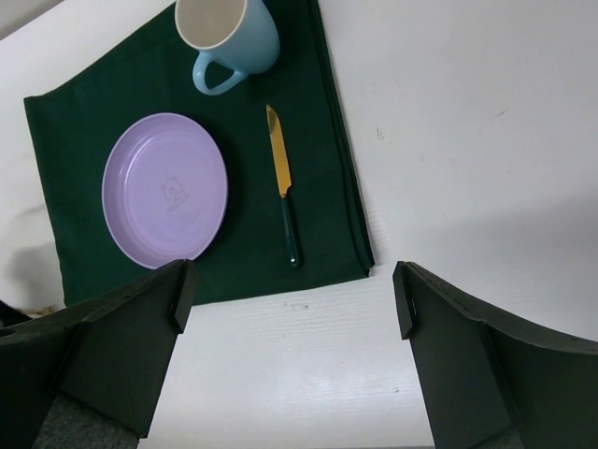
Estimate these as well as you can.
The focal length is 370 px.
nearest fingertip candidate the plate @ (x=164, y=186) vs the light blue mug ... light blue mug
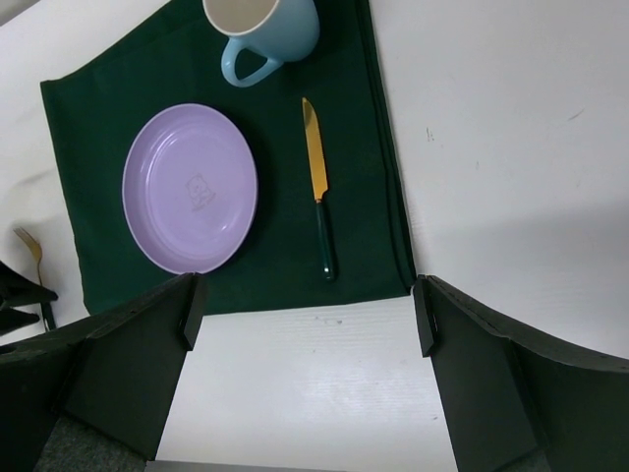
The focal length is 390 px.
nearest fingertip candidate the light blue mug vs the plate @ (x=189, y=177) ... light blue mug
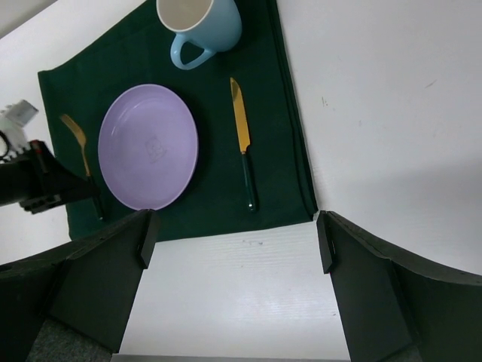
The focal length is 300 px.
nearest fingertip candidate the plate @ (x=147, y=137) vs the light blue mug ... light blue mug
